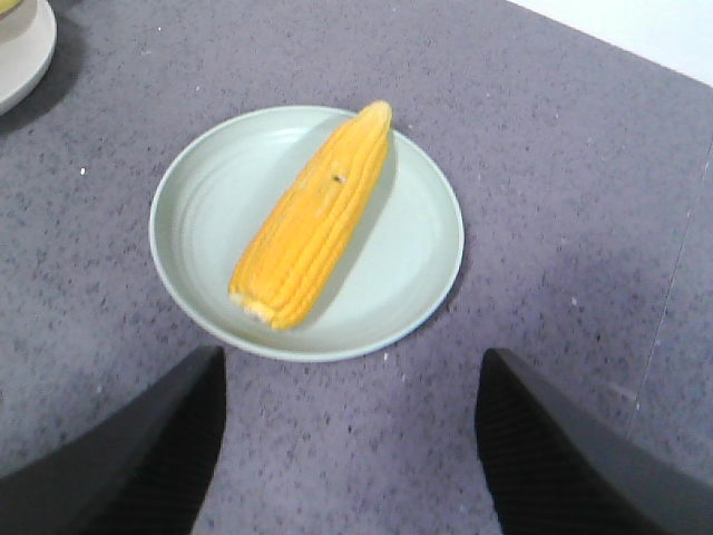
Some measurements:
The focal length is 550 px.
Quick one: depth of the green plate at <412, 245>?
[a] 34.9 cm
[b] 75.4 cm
a
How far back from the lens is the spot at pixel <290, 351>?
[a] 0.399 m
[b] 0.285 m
b
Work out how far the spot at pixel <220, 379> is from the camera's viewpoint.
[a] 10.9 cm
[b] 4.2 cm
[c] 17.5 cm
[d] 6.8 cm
a
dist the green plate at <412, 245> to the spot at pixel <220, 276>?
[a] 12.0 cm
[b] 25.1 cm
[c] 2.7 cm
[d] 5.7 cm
a
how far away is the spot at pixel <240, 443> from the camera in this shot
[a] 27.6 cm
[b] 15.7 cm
a
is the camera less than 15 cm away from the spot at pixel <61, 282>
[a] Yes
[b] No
b
